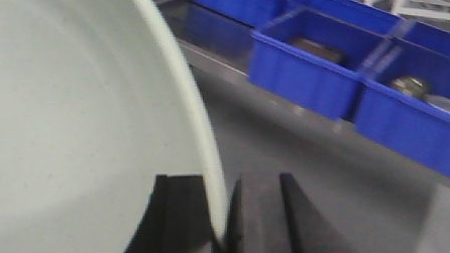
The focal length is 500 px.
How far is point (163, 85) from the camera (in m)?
0.131
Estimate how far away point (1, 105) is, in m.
0.164
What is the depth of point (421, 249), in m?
1.596
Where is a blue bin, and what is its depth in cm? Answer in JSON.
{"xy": [324, 86], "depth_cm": 147.5}
